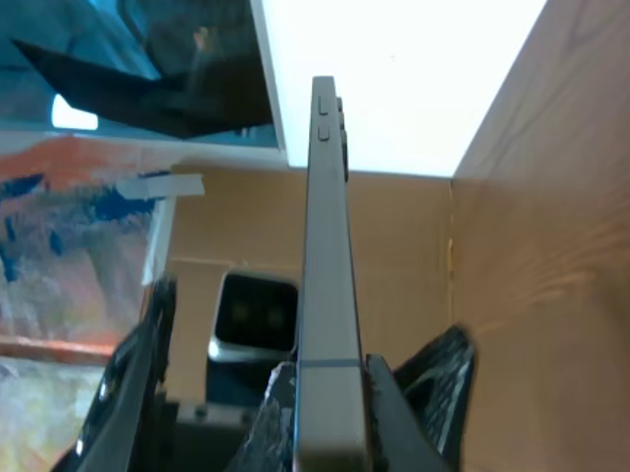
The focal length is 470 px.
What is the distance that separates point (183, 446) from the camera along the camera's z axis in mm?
190

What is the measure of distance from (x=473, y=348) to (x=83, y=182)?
1.00m

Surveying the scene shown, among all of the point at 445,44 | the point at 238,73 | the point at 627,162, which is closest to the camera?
the point at 627,162

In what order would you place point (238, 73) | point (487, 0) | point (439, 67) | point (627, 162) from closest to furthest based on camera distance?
point (627, 162), point (487, 0), point (439, 67), point (238, 73)

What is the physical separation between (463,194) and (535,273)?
14.90 inches

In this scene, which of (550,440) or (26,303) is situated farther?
(26,303)

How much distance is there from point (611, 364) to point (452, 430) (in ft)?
0.96

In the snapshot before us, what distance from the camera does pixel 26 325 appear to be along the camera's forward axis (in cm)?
90.6

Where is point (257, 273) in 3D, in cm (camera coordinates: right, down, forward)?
(-3.0, 1.9, 24.7)

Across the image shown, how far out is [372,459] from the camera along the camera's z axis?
6.0 cm

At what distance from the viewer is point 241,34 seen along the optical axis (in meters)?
0.75

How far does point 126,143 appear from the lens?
1.00 m

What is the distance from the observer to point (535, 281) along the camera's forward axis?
20.64 inches

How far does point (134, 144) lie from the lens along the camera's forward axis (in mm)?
1001

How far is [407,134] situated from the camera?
857mm

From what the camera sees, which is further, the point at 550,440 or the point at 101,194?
the point at 101,194

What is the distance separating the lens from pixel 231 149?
1001mm

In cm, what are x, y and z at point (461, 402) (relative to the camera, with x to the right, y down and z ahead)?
(4.6, 5.3, 14.9)

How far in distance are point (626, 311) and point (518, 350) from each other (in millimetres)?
223

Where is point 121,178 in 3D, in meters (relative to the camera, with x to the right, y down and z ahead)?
(-0.401, -0.120, 0.982)

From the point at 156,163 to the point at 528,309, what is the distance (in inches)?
30.20

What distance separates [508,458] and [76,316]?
77.7 cm

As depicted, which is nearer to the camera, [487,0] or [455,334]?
[455,334]
